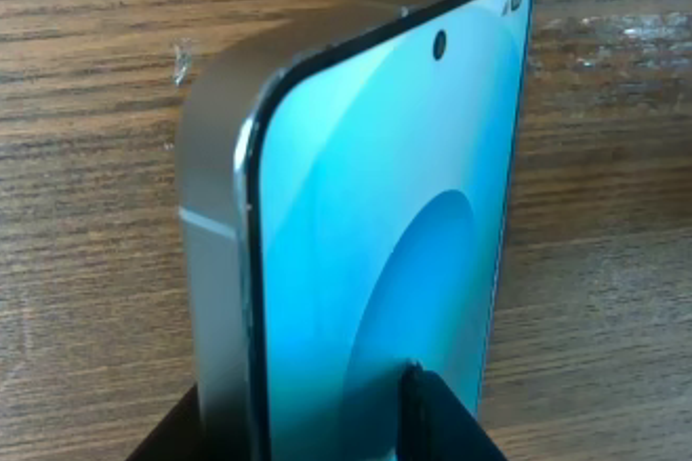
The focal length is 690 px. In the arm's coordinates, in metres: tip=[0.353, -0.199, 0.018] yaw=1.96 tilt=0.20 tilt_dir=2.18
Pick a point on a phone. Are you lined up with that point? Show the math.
Phone: at (348, 131)
Spot straight below the gripper: (320, 403)
Gap right in the image ≈ 0.000 m
Gap up in the image ≈ 0.047 m
Image right, in the arm's axes = (cos(yaw), sin(yaw)) = (cos(1.96), sin(1.96)) = (-0.379, 0.925)
Image up, in the arm's axes = (-sin(yaw), cos(yaw)) = (-0.925, -0.379)
Move = gap right × image right + gap up × image up = 0.000 × (-0.379, 0.925) + 0.047 × (-0.925, -0.379) = (-0.043, -0.018) m
Target = tip + move = (0.353, -0.199) + (-0.043, -0.018) = (0.310, -0.217) m
Length of the move = √((-0.043)² + (-0.018)²) = 0.047 m
Lined up (within 0.02 m)? 0.047 ≥ 0.02, so no
